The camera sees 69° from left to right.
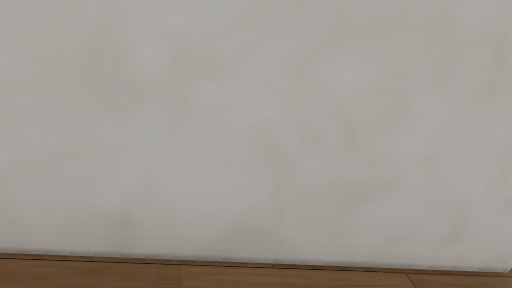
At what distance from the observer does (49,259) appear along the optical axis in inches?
61.24

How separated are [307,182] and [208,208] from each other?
0.449 m

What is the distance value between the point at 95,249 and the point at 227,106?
0.861 metres

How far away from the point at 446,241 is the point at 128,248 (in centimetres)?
162.9

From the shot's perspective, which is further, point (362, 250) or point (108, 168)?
point (362, 250)

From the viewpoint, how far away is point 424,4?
136.0cm

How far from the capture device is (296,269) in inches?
72.51

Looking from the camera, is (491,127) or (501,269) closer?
(491,127)

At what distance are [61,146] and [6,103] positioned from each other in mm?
223

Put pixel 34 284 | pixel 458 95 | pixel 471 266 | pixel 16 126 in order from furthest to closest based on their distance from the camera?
pixel 471 266, pixel 458 95, pixel 34 284, pixel 16 126

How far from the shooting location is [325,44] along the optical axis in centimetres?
136.3

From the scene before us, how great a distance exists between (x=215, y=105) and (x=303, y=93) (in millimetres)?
343

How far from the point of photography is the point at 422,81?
151.0 cm

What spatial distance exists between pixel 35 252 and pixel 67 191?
1.132 ft

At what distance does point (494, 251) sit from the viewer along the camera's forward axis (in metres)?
2.115

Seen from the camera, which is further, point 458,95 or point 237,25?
point 458,95

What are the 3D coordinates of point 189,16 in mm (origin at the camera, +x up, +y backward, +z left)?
(423, -1233, 221)

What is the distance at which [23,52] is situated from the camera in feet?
3.917

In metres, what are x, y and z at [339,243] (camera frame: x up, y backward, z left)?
(-0.498, -1.860, -0.418)

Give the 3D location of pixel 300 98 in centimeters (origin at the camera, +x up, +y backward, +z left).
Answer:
(17.7, -144.7, -17.3)

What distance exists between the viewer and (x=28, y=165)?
137.5 cm

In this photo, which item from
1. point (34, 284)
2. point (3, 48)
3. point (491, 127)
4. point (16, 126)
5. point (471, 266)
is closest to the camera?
point (3, 48)

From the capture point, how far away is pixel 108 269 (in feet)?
5.182
